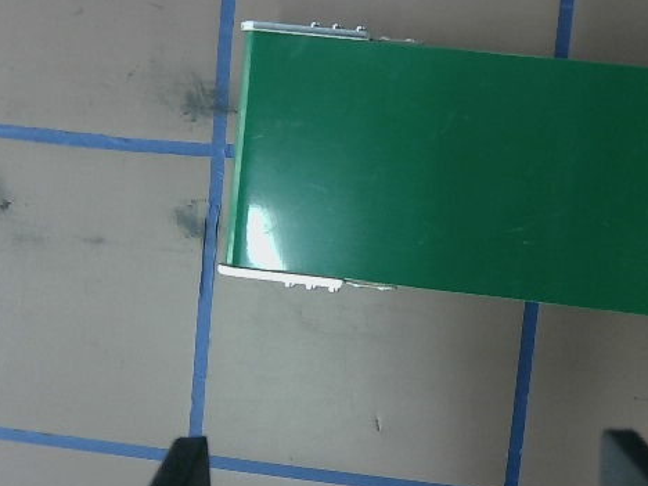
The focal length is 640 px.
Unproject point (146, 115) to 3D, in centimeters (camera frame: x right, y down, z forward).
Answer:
(-13.4, -9.6, 48.4)

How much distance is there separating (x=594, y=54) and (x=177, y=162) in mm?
313

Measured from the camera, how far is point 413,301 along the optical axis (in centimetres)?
47.3

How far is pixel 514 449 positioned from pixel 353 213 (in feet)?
0.73

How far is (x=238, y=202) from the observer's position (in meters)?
0.41

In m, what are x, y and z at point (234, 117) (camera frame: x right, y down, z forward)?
(-0.066, -0.094, 0.476)

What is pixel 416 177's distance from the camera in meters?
0.39

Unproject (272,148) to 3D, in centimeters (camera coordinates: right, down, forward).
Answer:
(-3.2, -5.9, 40.0)

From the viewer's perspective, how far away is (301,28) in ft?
1.28

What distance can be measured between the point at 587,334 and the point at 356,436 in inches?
7.36

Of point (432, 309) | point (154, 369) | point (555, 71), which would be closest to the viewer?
point (555, 71)

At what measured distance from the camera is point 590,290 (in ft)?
1.26

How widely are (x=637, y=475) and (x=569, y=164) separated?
0.28m

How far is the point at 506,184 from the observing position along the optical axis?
386 mm

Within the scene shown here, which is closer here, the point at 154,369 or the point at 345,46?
the point at 345,46

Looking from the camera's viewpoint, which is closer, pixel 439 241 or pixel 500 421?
pixel 439 241

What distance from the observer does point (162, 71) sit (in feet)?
1.57

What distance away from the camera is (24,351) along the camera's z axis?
20.31 inches

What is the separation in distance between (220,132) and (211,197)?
49 mm

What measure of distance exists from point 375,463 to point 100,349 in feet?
0.75

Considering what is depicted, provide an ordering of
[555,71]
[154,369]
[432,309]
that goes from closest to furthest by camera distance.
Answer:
[555,71] < [432,309] < [154,369]

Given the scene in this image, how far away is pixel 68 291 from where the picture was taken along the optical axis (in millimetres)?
506

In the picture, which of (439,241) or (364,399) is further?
(364,399)
